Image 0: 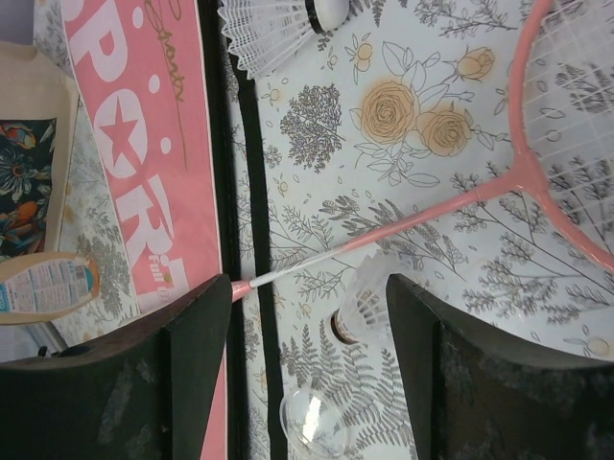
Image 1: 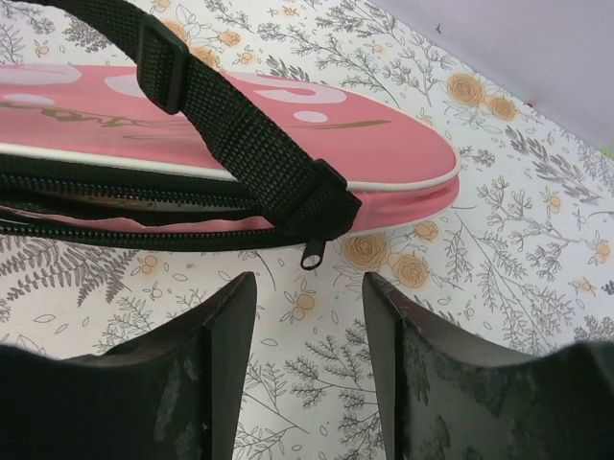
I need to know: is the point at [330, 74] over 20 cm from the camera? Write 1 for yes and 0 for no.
1

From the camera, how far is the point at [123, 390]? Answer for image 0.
6.5 cm.

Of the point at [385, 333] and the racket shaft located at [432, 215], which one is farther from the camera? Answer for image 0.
The point at [385, 333].

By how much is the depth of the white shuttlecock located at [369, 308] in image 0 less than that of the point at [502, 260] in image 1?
5.3 cm.

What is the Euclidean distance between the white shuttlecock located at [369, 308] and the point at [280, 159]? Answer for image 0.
13.4 cm.

